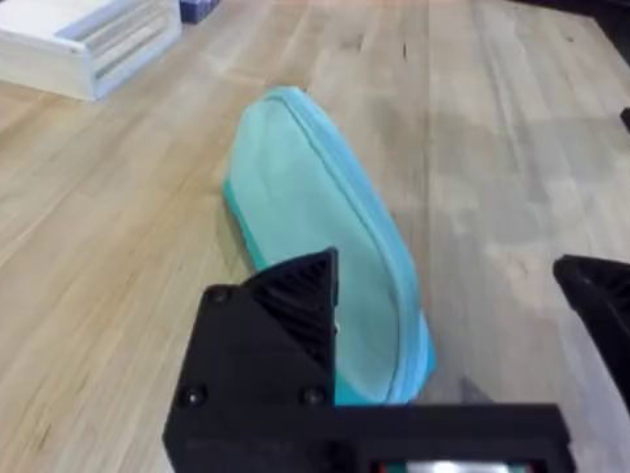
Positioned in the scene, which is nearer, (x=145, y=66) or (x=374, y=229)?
(x=374, y=229)

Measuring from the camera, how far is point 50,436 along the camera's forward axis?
235 mm

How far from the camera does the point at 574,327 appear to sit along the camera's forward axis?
32.9 centimetres

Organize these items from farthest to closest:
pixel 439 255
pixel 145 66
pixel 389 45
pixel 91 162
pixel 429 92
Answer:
pixel 389 45, pixel 429 92, pixel 145 66, pixel 91 162, pixel 439 255

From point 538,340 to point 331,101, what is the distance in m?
0.36

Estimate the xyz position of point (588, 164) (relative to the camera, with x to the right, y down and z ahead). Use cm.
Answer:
(30.5, -8.0, 51.8)

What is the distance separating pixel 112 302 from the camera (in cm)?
30.0

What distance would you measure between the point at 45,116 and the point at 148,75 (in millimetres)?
130

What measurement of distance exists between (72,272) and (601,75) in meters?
0.79

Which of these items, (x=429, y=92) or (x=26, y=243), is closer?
(x=26, y=243)

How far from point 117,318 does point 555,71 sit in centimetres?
73.0

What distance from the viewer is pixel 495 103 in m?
0.62

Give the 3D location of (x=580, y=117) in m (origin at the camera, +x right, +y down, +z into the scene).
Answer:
(0.352, -0.157, 0.616)

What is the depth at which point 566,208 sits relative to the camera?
446 mm

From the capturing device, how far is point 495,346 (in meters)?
0.31

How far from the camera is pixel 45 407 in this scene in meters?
0.25

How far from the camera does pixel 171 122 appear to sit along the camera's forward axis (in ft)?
1.56
